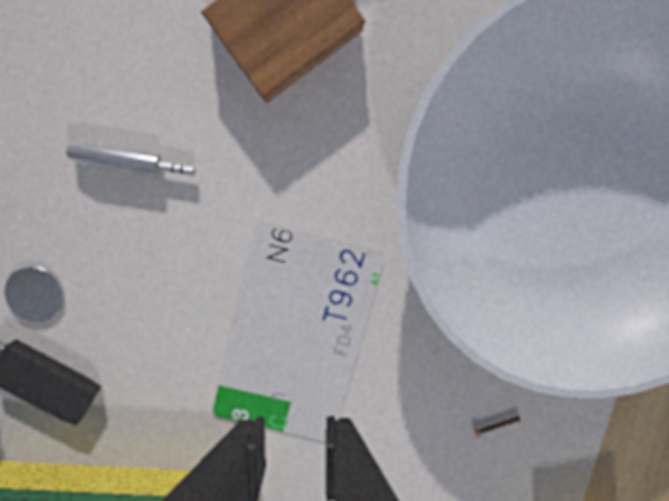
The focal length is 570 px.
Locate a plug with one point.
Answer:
(122, 160)

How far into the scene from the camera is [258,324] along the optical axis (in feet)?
0.777

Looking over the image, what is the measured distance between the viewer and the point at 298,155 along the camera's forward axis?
22.8cm

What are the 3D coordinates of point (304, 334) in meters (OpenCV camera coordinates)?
(-0.013, 0.036, 0.238)

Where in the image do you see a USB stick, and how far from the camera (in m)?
(35, 378), 0.229 m

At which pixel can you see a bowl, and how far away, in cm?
[608, 180], 22.9 cm

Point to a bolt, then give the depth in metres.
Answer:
(496, 425), 0.244 metres

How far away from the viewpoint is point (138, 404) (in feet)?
0.792

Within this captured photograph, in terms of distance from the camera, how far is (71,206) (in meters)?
0.229

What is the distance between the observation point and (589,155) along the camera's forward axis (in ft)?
0.746

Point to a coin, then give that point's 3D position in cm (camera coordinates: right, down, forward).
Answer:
[35, 294], at (-12.1, 1.8, 23.1)

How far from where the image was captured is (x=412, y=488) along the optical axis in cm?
25.1

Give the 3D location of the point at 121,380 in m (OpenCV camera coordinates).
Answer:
(-0.091, 0.056, 0.240)

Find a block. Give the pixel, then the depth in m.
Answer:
(284,18), 0.203 m

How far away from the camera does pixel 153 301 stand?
9.26 inches

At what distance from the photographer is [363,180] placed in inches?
9.07
